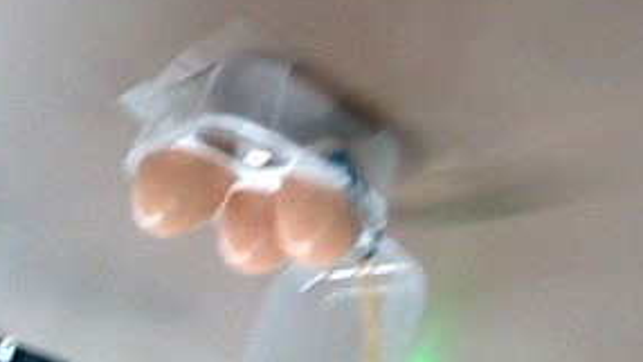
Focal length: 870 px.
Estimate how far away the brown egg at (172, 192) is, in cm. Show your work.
Actual size ≈ 3.8 cm
Opposite edges: (135, 171), (212, 214)
Size in the image = √((212 − 135)² + (214 − 171)²) = 88 px
Distance = focal length × actual size ÷ size in the image = 870 × 3.8 ÷ 88 = 37.6 cm
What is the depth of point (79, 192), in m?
0.595
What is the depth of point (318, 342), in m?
0.411
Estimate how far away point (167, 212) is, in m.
0.376
